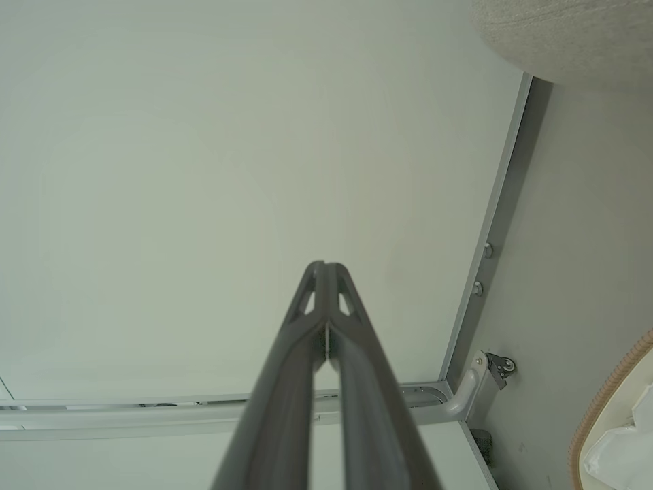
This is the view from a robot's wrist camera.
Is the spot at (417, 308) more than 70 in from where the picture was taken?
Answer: no
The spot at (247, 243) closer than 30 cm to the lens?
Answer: no
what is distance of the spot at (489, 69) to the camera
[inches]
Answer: 22.7
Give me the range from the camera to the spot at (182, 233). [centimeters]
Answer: 64.1
